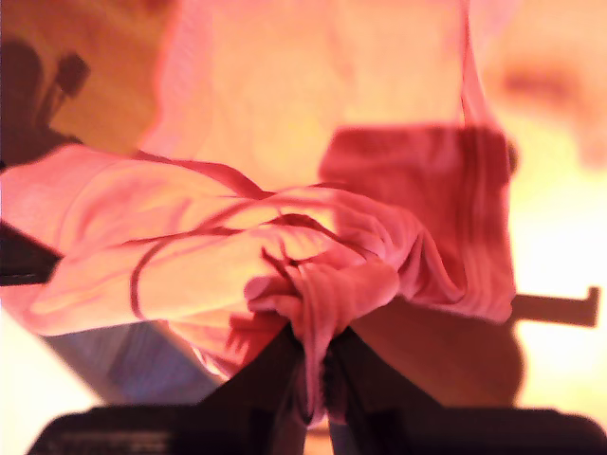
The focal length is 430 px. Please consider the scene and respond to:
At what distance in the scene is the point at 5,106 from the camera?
370 millimetres

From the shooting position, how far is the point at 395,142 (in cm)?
23.7

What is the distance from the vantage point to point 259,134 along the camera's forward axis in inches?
10.83

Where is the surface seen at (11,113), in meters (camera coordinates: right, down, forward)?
(-0.251, -0.097, 0.366)

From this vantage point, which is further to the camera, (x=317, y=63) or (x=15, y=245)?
(x=317, y=63)

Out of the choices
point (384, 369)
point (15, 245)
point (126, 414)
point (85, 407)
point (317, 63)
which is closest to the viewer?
point (126, 414)

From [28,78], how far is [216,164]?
0.201 m

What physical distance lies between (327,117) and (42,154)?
247 millimetres

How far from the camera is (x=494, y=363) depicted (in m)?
0.223

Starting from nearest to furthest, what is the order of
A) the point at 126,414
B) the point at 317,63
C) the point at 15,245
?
the point at 126,414, the point at 15,245, the point at 317,63

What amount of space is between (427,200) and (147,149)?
20.0 cm

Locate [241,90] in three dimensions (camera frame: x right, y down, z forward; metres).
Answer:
(-0.044, -0.089, 0.279)

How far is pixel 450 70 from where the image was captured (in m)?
0.227

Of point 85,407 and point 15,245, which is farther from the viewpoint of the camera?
point 85,407

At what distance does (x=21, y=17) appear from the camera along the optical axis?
0.358m

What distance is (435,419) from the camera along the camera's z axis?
55mm

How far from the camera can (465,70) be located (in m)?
0.224

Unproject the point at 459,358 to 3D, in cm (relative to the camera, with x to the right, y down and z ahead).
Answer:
(7.9, 7.0, 22.9)

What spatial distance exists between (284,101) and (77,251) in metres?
0.144

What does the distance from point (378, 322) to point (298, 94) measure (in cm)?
14.5

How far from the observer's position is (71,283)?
206 millimetres

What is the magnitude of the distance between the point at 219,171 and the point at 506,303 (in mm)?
183

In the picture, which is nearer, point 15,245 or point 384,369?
point 384,369
